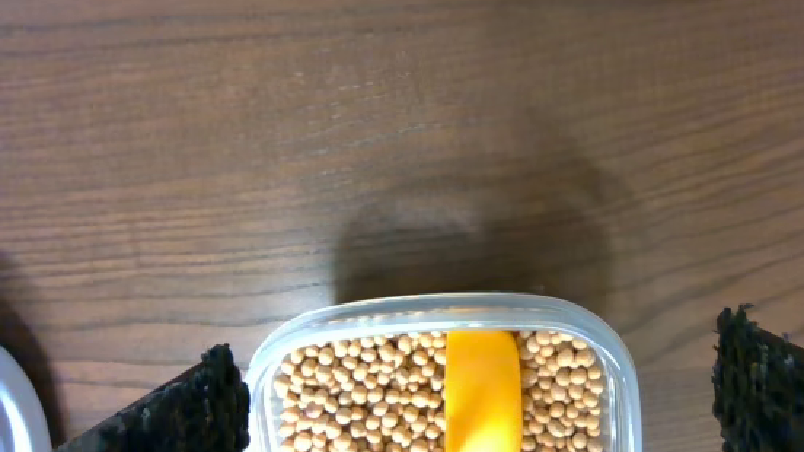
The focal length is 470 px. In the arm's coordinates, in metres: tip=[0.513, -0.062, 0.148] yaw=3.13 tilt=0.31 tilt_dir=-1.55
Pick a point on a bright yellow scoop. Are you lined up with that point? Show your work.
Bright yellow scoop: at (484, 369)
Spot straight below the gripper: (466, 238)
Gap right in the image ≈ 0.007 m
Gap up in the image ≈ -0.040 m
Image right, in the arm's axes = (cos(yaw), sin(yaw)) = (cos(3.13), sin(3.13)) = (-1.000, 0.012)
Image up, in the arm's axes = (-sin(yaw), cos(yaw)) = (-0.012, -1.000)
Move = gap right × image right + gap up × image up = 0.007 × (-1.000, 0.012) + (-0.040) × (-0.012, -1.000) = (-0.007, 0.040) m
Target = tip + move = (0.513, -0.062) + (-0.007, 0.040) = (0.506, -0.022) m
Length of the move = √((-0.007)² + 0.040²) = 0.041 m
Lined up (within 0.02 m)? 0.041 ≥ 0.02, so no
